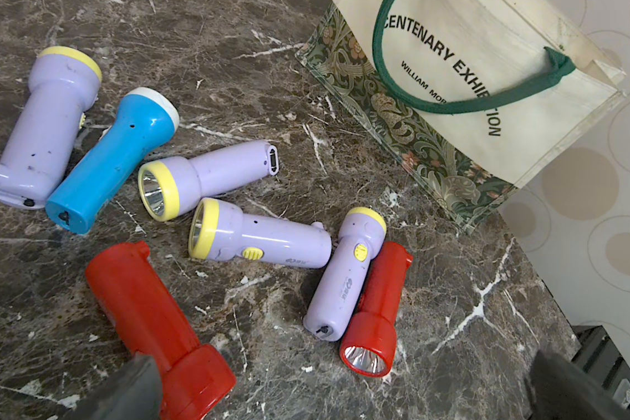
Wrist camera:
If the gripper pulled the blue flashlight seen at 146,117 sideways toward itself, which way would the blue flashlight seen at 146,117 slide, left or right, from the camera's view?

Right.

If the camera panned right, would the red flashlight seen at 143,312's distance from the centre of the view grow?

Yes.

